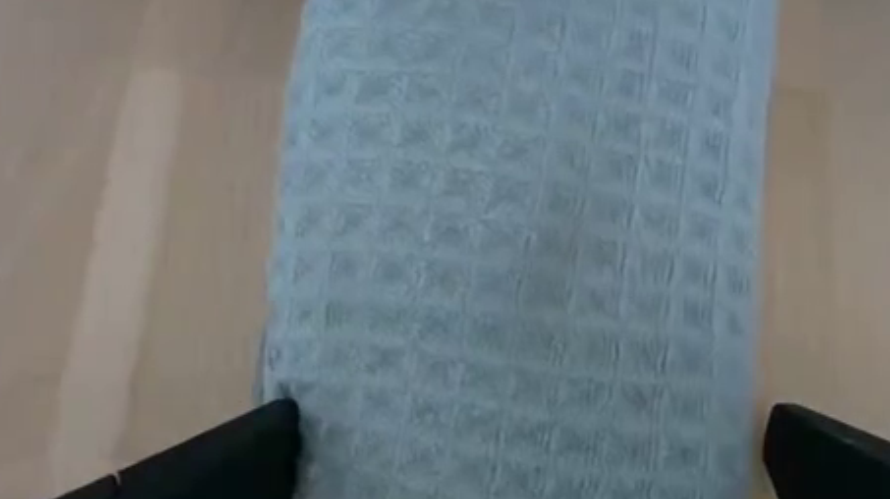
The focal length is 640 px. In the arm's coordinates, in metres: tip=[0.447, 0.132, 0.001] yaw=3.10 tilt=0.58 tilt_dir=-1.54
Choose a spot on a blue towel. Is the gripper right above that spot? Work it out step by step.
Blue towel: at (509, 348)
Going straight down, the gripper lands at: (537, 430)
Error right in the image ≈ -0.005 m
Error up in the image ≈ 0.012 m
Image right, in the arm's axes = (cos(yaw), sin(yaw)) = (cos(3.10), sin(3.10)) = (-0.999, 0.042)
Image up, in the arm's axes = (-sin(yaw), cos(yaw)) = (-0.042, -0.999)
Move = error right × image right + error up × image up = -0.005 × (-0.999, 0.042) + 0.012 × (-0.042, -0.999) = (0.004, -0.012) m
Target = tip + move = (0.447, 0.132) + (0.004, -0.012) = (0.451, 0.120) m
Length of the move = √(0.004² + (-0.012)²) = 0.013 m
Lined up (within 0.02 m)? 0.013 < 0.02, so yes
